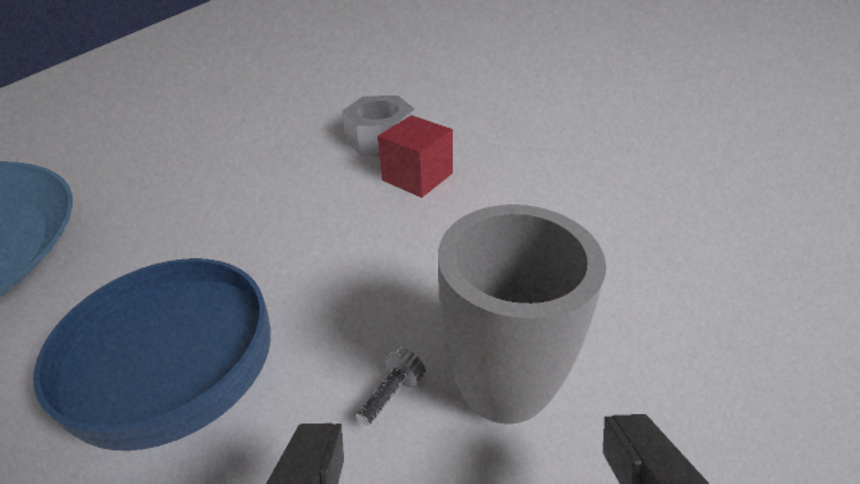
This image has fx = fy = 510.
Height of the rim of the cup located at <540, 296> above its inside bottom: 57 mm
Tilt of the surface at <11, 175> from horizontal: 38 deg
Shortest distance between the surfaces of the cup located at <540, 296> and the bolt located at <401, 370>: 9 mm
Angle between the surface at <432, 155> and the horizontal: 90 deg
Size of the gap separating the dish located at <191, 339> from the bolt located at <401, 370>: 44 mm
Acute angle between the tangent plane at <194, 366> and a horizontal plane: 0 deg
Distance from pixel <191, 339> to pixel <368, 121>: 156 mm
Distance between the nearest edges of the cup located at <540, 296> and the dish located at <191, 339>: 69 mm
